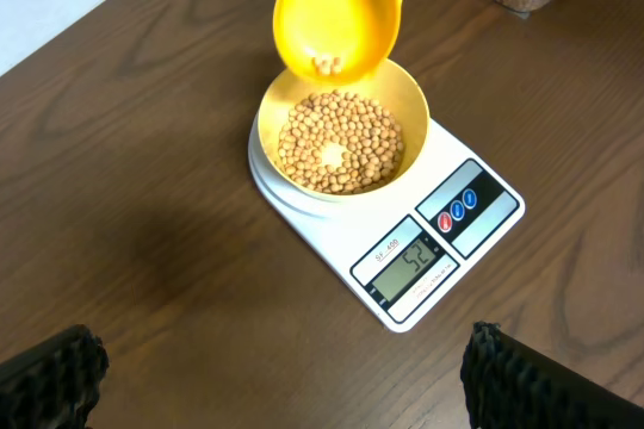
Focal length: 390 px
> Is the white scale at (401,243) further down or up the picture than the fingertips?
up
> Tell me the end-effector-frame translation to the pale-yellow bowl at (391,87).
right by 8.1 centimetres, up by 3.0 centimetres, forward by 24.0 centimetres
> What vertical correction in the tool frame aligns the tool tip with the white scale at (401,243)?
down by 8.0 centimetres
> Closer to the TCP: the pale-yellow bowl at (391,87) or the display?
the display
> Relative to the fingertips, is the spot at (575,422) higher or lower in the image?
lower
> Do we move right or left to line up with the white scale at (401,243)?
right
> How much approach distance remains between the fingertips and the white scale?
19.0 centimetres
